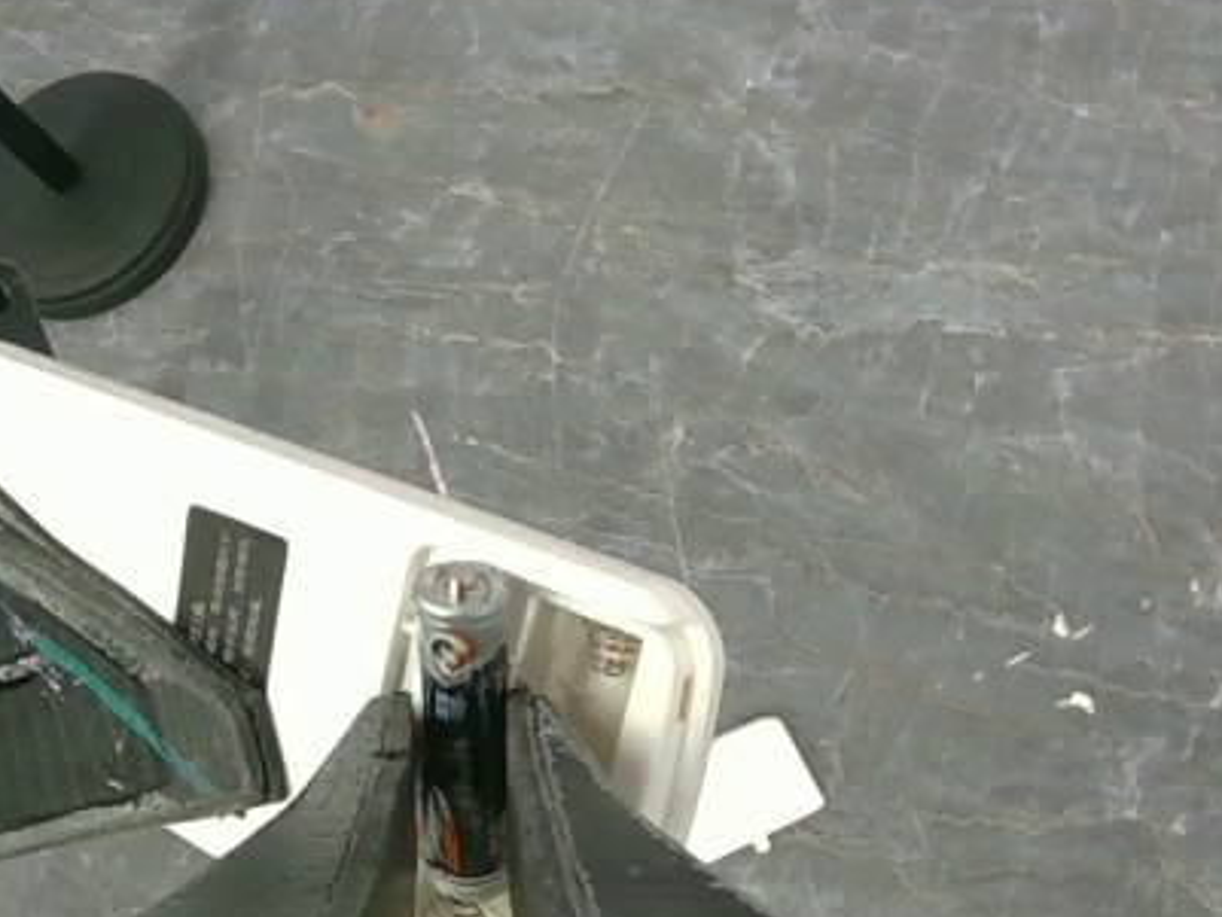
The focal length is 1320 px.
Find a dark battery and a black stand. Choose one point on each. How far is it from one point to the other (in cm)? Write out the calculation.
Dark battery: at (464, 595), depth ≈ 14.0 cm
Black stand: at (86, 214), depth ≈ 55.6 cm
Gap in the image plane ≈ 22.3 cm
Depth gap = 55.6 - 14.0 = 41.6 cm
Distance = √(gap in the image plane² + depth gap²) = √(22.3² + 41.6²) = 47.2 cm
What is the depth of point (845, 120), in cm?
49.2
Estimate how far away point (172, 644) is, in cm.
16.6
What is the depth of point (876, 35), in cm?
49.8
